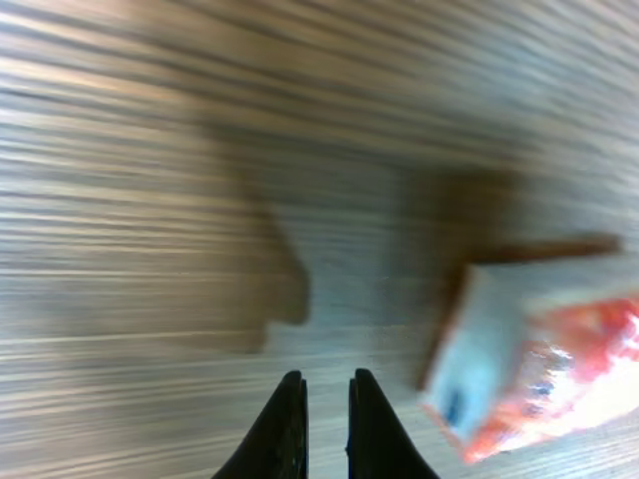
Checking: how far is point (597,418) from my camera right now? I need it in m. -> 0.115 metres.
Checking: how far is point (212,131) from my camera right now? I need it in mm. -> 75 millimetres.
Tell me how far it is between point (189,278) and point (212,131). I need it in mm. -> 30 millimetres.
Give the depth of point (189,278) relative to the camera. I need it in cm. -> 8.7 centimetres.
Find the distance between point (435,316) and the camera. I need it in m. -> 0.121 metres.
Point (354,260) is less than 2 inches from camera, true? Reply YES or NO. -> NO.
